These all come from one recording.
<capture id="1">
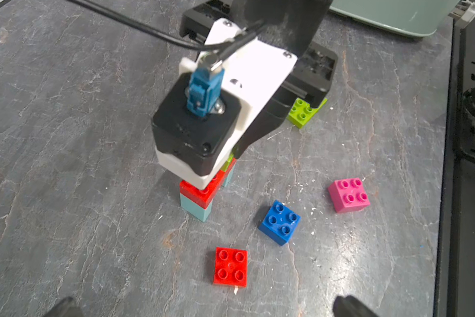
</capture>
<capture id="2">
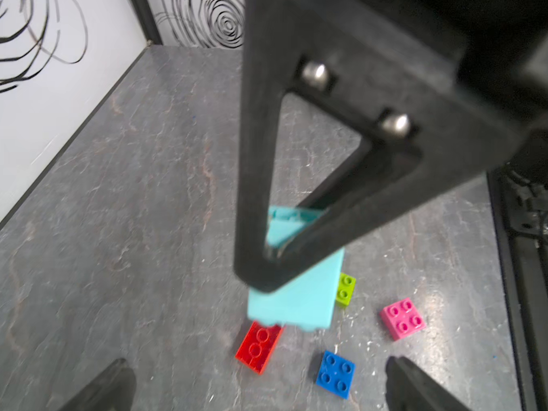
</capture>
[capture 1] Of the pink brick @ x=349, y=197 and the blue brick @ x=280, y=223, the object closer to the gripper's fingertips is the blue brick.
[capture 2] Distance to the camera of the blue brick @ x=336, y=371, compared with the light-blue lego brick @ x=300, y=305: farther.
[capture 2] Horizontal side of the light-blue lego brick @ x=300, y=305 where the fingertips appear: left
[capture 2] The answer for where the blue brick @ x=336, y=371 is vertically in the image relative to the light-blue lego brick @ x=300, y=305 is down.
